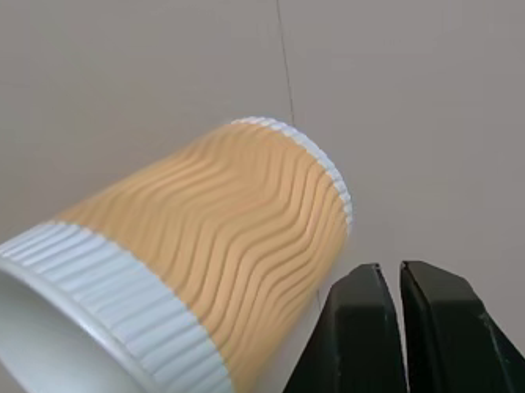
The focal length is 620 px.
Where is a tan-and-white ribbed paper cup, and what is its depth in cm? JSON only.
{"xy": [140, 308], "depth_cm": 11.7}
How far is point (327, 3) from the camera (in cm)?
26.3
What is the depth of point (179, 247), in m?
0.130
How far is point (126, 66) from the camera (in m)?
0.196
